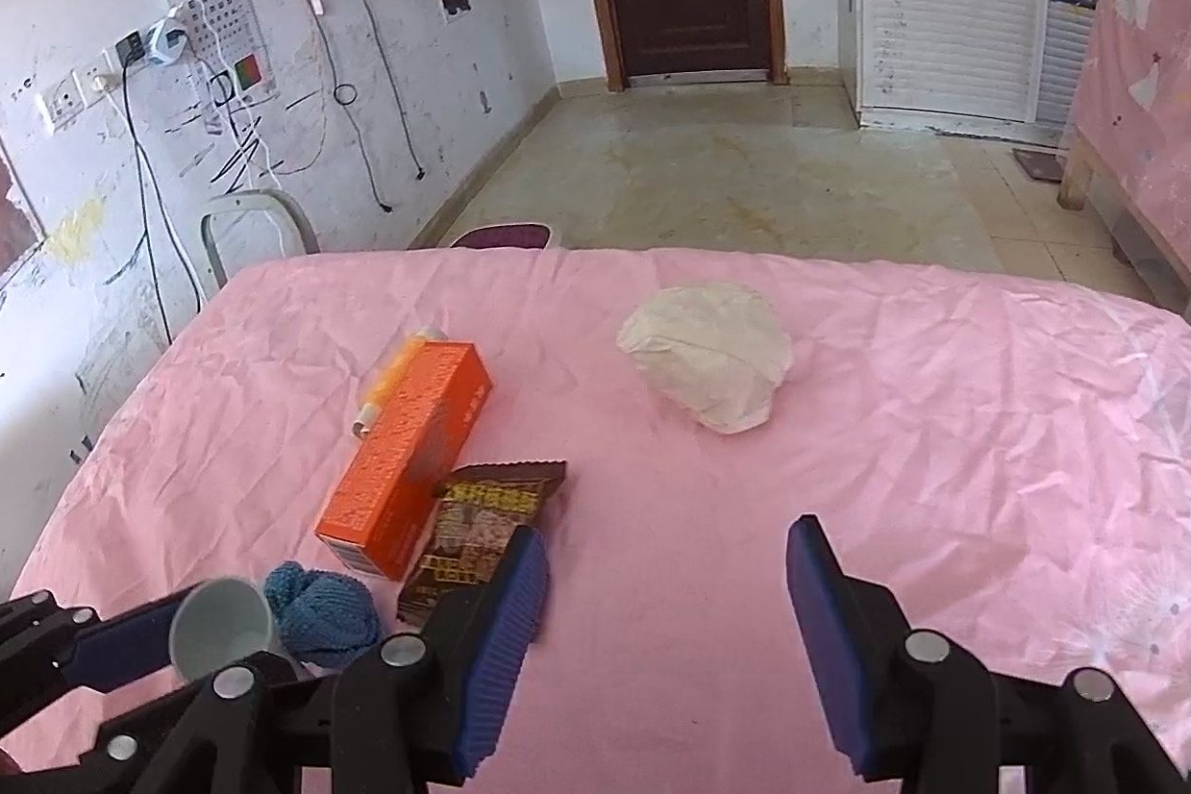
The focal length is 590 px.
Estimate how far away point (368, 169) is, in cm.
146.0
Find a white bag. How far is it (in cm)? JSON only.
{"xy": [713, 349], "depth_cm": 18.3}
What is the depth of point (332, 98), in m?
1.256
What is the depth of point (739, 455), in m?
0.192
